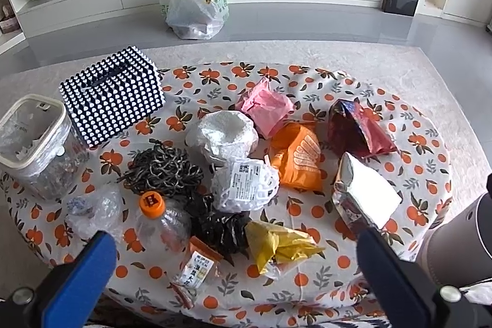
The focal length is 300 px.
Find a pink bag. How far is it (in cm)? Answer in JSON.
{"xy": [266, 107], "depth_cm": 55.3}
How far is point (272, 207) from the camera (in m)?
0.469
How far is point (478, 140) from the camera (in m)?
1.025
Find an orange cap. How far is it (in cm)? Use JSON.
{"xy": [152, 203], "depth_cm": 35.5}
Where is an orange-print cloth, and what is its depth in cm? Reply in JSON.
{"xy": [418, 136], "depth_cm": 54.1}
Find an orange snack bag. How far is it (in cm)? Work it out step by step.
Pixel: (297, 155)
Edges: (294, 122), (296, 190)
Apparent span = sqrt((296 - 294)**2 + (190 - 122)**2) = 68 px
True span ~ 11.3 cm
Distance = focal length * true span / apparent span = 300 * 11.3 / 68 = 49.9 cm
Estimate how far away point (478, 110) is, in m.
1.140
